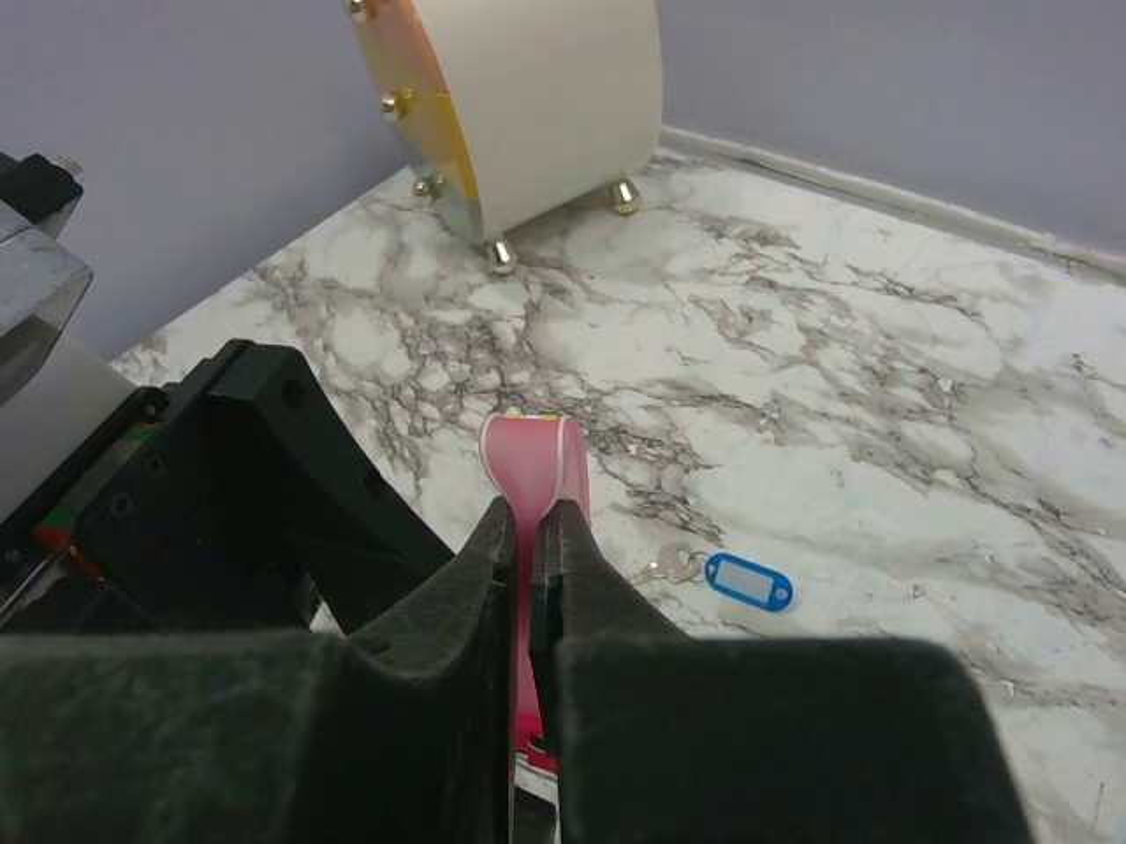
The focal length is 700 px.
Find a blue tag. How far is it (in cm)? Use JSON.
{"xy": [732, 575], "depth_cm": 38.2}
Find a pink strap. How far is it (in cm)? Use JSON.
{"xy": [533, 456], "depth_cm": 12.8}
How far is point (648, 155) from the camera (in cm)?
58.0
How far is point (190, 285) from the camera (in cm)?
69.5
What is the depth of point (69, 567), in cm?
12.8
